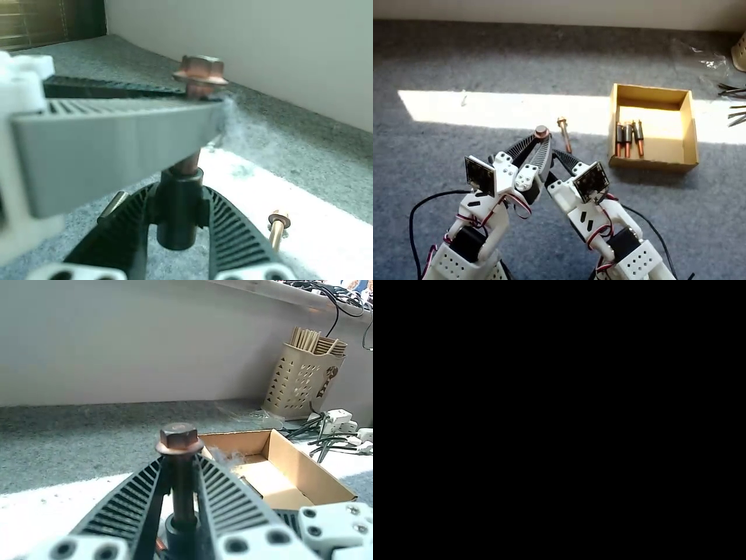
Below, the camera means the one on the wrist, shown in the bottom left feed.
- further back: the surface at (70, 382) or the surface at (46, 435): The surface at (70, 382).
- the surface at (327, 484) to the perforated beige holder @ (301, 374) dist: 0.266 metres.
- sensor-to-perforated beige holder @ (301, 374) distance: 0.532 metres.
